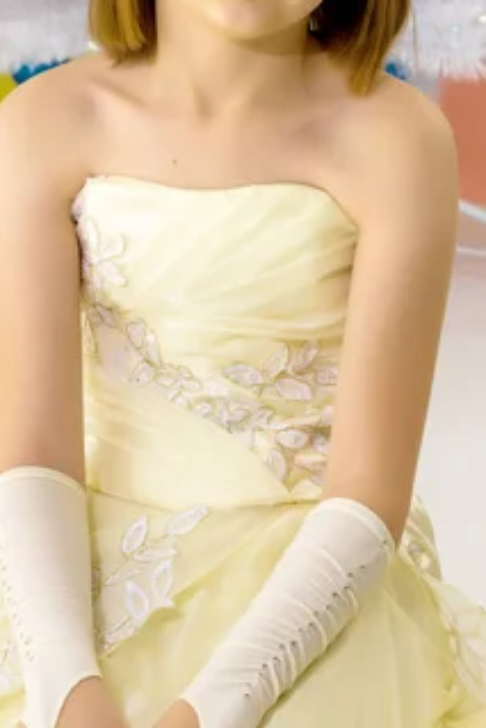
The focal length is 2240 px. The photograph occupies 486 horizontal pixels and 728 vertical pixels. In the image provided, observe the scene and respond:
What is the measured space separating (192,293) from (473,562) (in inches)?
33.6

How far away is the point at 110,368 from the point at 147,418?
4 cm

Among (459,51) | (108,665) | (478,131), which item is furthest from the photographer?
(478,131)

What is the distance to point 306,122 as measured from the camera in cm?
124

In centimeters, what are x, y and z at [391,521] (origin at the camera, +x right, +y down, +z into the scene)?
(8, 8, 118)

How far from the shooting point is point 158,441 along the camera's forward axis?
125 cm

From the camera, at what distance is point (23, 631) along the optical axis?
3.64 ft

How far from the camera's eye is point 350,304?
121cm

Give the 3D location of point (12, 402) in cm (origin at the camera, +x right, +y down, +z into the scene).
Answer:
(-13, 2, 123)

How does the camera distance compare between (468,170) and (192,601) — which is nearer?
(192,601)

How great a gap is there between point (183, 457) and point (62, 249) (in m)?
0.13

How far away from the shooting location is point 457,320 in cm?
317

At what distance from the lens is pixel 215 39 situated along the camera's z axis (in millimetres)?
1238

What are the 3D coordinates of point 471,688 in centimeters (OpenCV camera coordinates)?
(13, 18, 124)

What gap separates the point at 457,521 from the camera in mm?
2156

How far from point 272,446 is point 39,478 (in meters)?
0.14

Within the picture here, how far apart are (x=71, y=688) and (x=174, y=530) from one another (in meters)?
0.16

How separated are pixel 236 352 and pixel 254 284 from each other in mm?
40

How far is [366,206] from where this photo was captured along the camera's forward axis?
1.22 meters

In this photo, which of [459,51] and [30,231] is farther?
[459,51]

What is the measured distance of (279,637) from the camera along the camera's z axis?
109 cm

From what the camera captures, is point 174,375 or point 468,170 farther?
point 468,170

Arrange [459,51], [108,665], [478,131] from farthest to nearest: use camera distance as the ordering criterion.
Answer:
[478,131], [459,51], [108,665]
